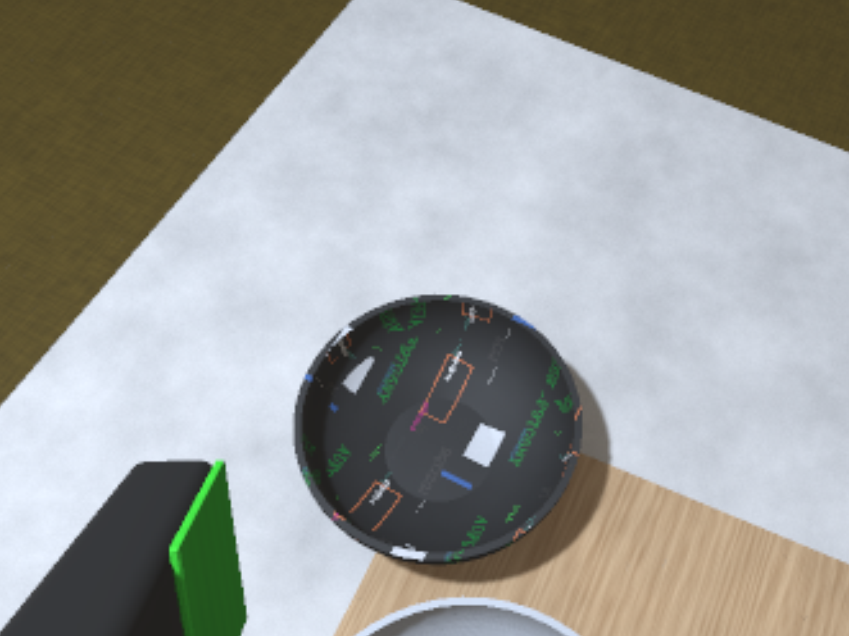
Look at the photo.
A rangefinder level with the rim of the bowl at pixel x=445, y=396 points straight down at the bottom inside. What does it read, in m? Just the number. 0.040
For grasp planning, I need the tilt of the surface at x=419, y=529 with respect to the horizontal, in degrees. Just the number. 31
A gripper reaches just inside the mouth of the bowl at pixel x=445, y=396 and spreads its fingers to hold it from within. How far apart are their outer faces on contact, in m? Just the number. 0.133
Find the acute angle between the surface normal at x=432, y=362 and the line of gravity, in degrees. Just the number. 30
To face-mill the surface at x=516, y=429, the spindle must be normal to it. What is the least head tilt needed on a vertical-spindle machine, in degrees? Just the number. 27
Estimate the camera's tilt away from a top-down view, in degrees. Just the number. 30
